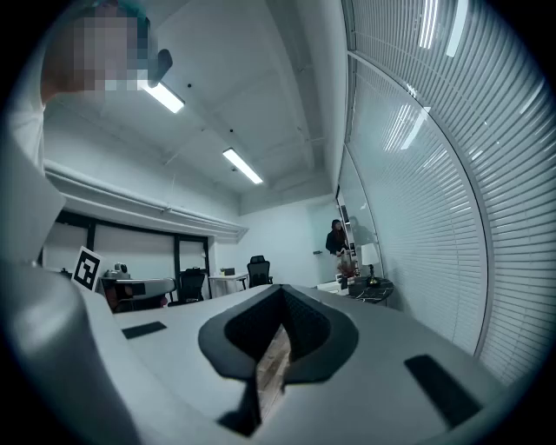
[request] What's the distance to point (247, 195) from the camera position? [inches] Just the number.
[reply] 176.1
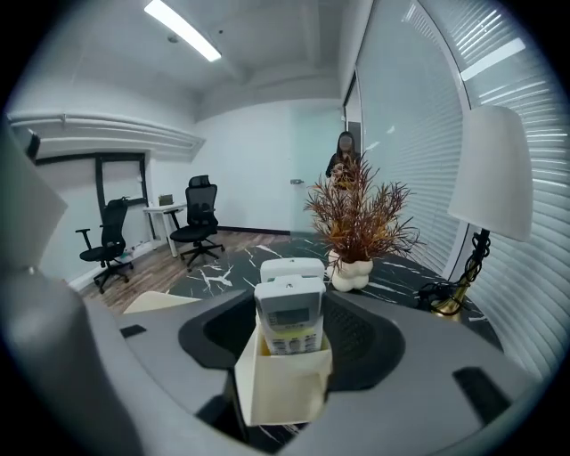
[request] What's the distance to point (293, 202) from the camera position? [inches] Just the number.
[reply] 93.2
